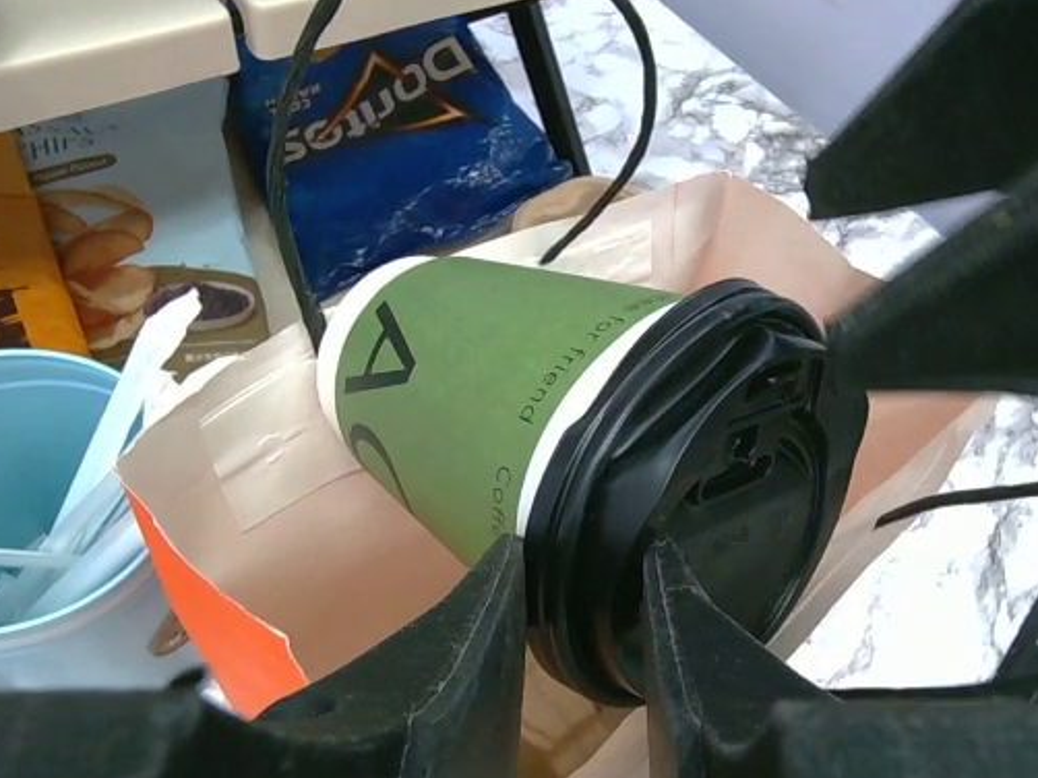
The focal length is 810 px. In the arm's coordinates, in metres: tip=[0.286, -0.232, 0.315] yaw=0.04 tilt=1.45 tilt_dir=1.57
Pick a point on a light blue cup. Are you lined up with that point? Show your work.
Light blue cup: pixel (29, 406)
Going straight down, the gripper lands at: (587, 558)
Gap right in the picture ≈ -0.179 m
Gap up in the picture ≈ 0.114 m
Picture right, in the arm's axes = (cos(yaw), sin(yaw)) = (cos(0.04), sin(0.04)) = (0.999, 0.040)
Picture up, in the arm's axes = (-sin(yaw), cos(yaw)) = (-0.040, 0.999)
Move = gap right · picture right + gap up · picture up = -0.179 · (0.999, 0.040) + 0.114 · (-0.040, 0.999) = (-0.183, 0.107) m
Target = tip + move = (0.286, -0.232) + (-0.183, 0.107) = (0.103, -0.125) m
Distance to move = √((-0.183)² + 0.107²) = 0.212 m
Lined up (within 0.02 m)? 0.212 ≥ 0.02, so no
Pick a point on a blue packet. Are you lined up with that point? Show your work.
Blue packet: pixel (412, 145)
Going straight down, the gripper lands at: (587, 558)
Gap right in the picture ≈ -0.067 m
Gap up in the picture ≈ 0.354 m
Picture right, in the arm's axes = (cos(yaw), sin(yaw)) = (cos(0.04), sin(0.04)) = (0.999, 0.040)
Picture up, in the arm's axes = (-sin(yaw), cos(yaw)) = (-0.040, 0.999)
Move = gap right · picture right + gap up · picture up = -0.067 · (0.999, 0.040) + 0.354 · (-0.040, 0.999) = (-0.081, 0.351) m
Target = tip + move = (0.286, -0.232) + (-0.081, 0.351) = (0.205, 0.119) m
Distance to move = √((-0.081)² + 0.351²) = 0.360 m
Lined up (within 0.02 m)? 0.360 ≥ 0.02, so no
